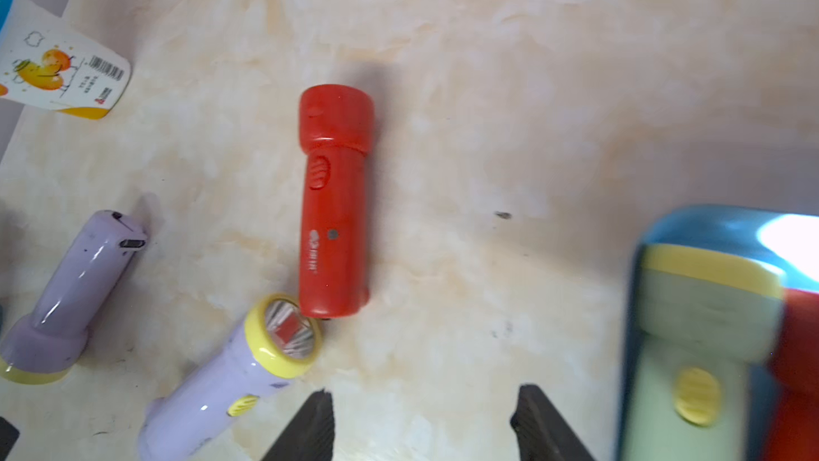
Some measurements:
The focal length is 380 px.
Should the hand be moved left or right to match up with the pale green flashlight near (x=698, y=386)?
right
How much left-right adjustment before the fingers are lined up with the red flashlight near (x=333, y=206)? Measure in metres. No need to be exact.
0.05 meters to the left
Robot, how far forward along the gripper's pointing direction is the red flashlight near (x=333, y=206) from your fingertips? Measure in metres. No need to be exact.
0.13 meters
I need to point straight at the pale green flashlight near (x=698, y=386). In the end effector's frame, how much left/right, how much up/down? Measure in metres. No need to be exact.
0.10 meters to the right and 0.03 meters down
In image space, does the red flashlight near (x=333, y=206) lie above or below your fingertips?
above
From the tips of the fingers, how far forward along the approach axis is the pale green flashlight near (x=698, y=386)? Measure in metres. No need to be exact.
0.03 meters
